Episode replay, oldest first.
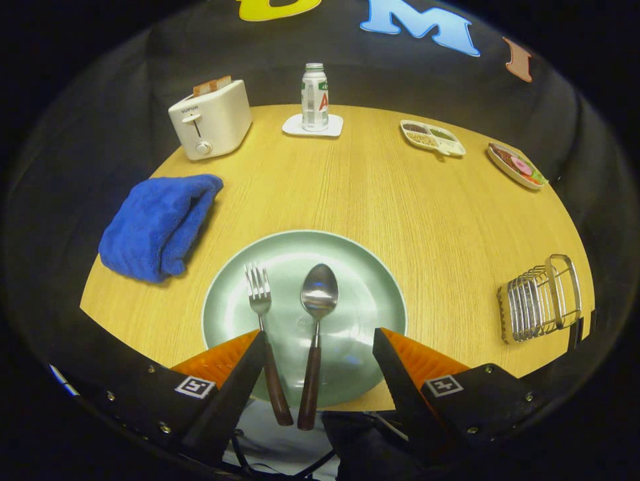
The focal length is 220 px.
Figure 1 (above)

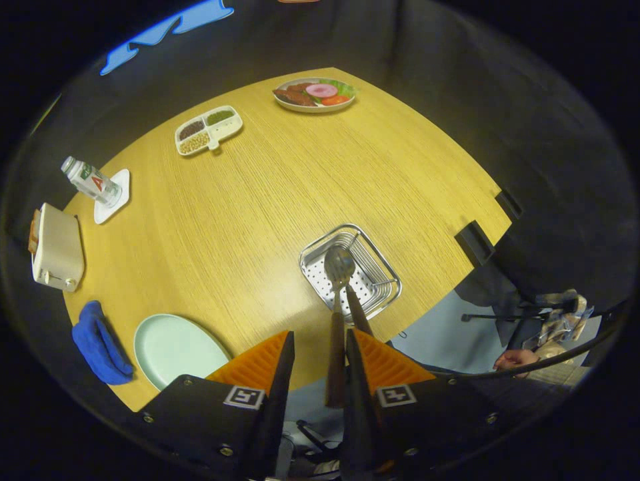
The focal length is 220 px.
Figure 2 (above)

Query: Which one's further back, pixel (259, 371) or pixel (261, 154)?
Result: pixel (261, 154)
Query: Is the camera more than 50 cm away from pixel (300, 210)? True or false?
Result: False
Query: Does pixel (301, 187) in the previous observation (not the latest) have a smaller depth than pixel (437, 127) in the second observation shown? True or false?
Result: True
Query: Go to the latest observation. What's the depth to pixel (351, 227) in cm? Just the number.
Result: 30.6
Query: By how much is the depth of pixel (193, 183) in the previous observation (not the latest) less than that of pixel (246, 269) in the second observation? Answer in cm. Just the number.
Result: 7.0
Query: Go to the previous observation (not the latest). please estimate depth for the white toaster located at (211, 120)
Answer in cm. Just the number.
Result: 27.7
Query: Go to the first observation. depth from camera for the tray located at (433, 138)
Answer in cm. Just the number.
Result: 41.2
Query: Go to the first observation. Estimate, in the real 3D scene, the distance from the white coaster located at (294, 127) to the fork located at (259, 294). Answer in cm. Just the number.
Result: 41.4
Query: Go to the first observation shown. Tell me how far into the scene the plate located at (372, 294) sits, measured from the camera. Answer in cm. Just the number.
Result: 21.4
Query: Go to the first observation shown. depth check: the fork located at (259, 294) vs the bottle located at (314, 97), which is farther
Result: bottle
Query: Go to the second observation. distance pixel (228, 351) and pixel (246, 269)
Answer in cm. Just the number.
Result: 14.6
